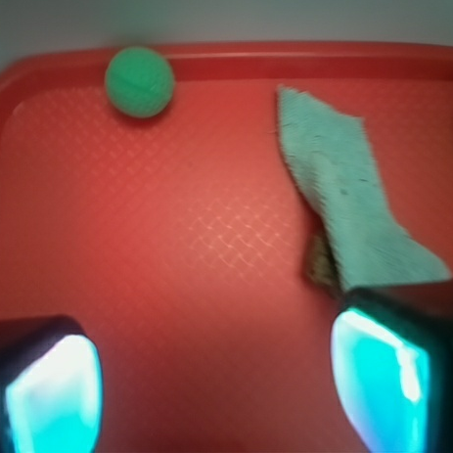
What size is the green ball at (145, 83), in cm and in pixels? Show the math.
True size ≈ 4.0 cm
Opposite edges: (107, 71), (172, 92)
Size in pixels = √((172 - 107)² + (92 - 71)²) = 68 px
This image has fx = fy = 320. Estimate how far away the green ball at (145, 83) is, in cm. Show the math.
Depth = focal length · true size / size in pixels = 320 · 4.0 / 68 = 18.8 cm
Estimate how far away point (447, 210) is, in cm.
20.1
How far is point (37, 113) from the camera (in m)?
0.205
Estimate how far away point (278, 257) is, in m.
0.194
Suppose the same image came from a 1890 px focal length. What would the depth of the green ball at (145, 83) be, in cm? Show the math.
Depth = focal length · true size / size in pixels = 1890 · 4.0 / 68 = 111.2 cm
